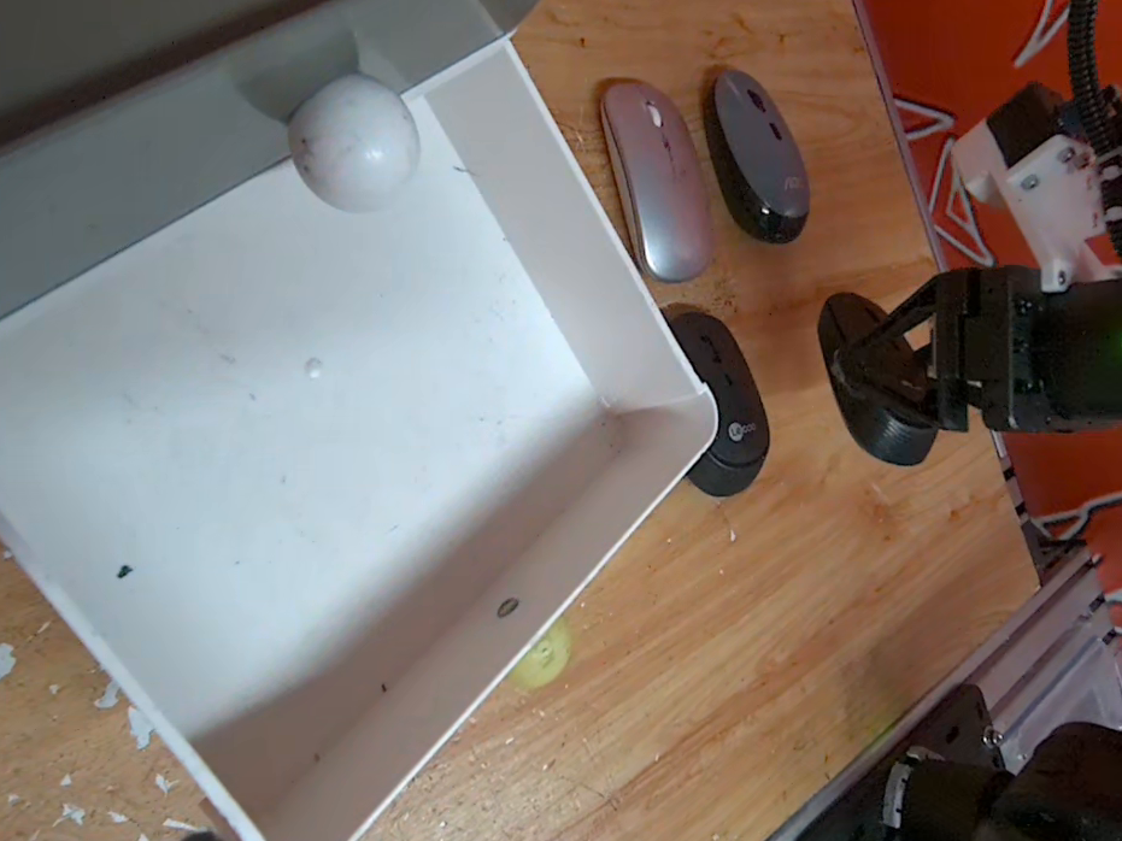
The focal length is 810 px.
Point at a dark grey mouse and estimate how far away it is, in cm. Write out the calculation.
Pixel: (757, 157)
Edge pixels: (723, 70), (787, 241)
Size in the image = sqrt((787 - 723)^2 + (241 - 70)^2) = 183 px
Actual size: about 10.9 cm
Distance = focal length * actual size / size in the image = 810 * 10.9 / 183 = 48.2 cm
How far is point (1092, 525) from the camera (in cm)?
69.5
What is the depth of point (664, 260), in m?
0.46
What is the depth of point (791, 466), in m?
0.51
